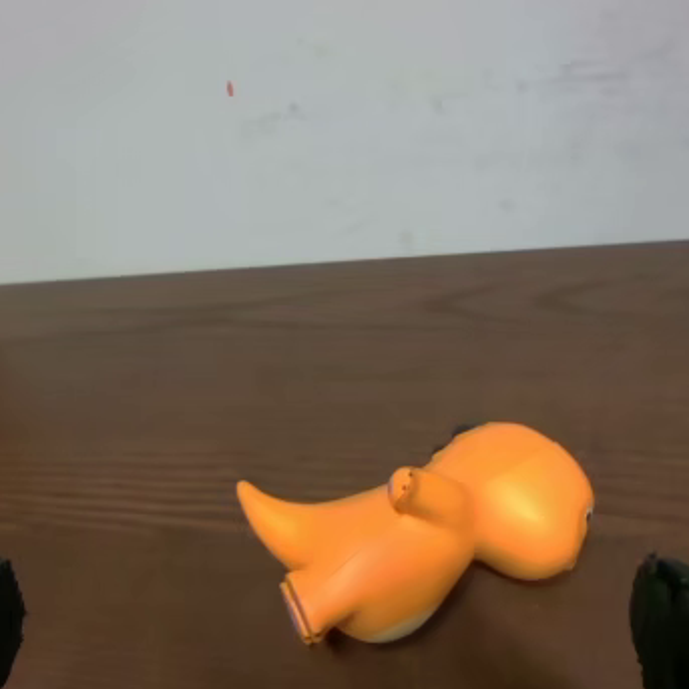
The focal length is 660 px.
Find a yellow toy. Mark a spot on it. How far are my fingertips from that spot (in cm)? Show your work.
Where the fingertips would meet: pixel (311, 593), depth ≈ 9.5 cm
Yellow toy: pixel (378, 549), depth ≈ 24.3 cm
Ahead = object depth - fingertip depth = 24.3 - 9.5 = 14.8 cm
Right of the fingertips ≈ 2.3 cm
Down from the fingertips ≈ 3.6 cm
Straight-line distance = sqrt(ahead^2 + right^2 + down^2) = sqrt(14.8^2 + 2.3^2 + 3.6^2) = 15.4 cm
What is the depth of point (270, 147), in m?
0.57
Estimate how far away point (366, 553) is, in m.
0.24
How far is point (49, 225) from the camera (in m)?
0.65
